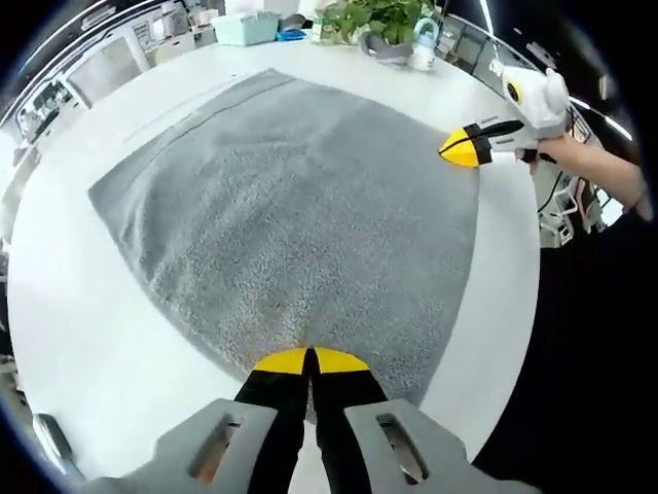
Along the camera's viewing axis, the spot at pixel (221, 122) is 8.3 inches out.
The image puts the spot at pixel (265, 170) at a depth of 6.9 inches.
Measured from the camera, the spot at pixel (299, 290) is 5.3 inches away.
